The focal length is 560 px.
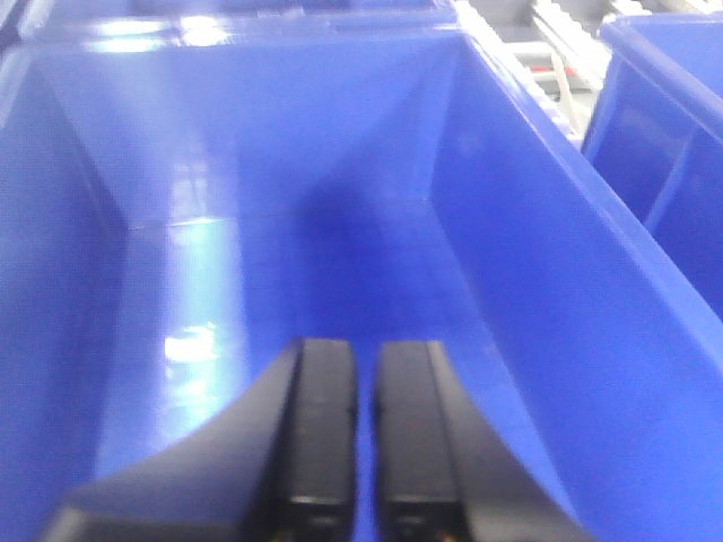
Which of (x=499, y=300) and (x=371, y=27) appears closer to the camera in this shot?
(x=499, y=300)

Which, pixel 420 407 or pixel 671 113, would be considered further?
pixel 671 113

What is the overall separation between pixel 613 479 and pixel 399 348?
10.20 inches

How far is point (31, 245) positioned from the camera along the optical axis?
34.6cm

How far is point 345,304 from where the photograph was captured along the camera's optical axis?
456 millimetres

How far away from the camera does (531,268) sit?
369mm

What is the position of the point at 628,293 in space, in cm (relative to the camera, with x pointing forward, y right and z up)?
(28.0, 13.9, -2.3)

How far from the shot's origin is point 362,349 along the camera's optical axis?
0.427 meters

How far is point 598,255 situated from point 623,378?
65 millimetres

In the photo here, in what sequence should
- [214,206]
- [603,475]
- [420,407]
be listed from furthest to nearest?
[214,206] → [603,475] → [420,407]

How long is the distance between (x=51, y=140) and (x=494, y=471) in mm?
409

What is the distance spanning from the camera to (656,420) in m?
0.269

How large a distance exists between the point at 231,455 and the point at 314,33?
1.353 ft

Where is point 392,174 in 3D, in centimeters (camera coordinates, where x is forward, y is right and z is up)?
(52.6, 4.1, 6.7)

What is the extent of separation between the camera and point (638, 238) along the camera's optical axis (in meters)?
0.283

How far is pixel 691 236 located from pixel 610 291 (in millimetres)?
170

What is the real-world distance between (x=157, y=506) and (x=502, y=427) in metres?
0.360

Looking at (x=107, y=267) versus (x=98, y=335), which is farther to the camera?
(x=107, y=267)

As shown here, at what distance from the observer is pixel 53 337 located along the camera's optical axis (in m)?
0.363

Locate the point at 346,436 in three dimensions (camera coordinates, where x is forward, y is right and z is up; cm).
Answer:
(9.0, 0.0, -3.0)

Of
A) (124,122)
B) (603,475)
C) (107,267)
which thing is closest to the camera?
(603,475)

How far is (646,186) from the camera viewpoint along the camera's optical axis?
0.454m

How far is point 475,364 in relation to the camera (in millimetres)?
417
